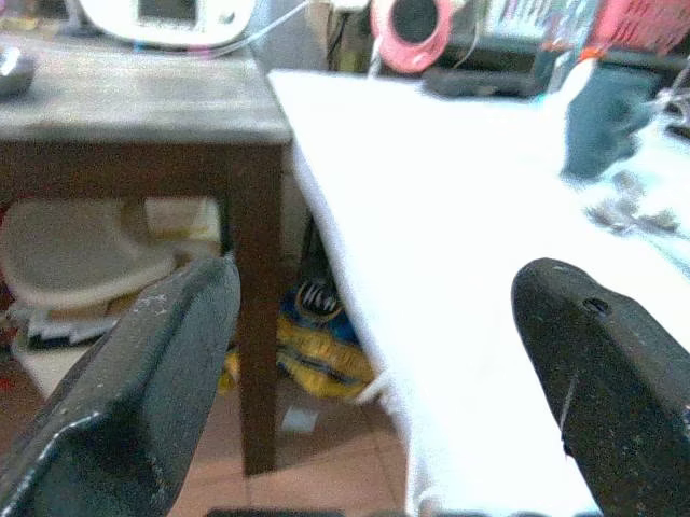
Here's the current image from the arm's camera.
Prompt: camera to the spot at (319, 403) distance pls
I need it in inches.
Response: Roughly 40.7 inches.

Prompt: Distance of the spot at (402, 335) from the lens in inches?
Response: Roughly 8.8 inches.

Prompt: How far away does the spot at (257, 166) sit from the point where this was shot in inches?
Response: Roughly 19.0 inches.

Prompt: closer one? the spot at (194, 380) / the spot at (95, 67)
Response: The spot at (194, 380).

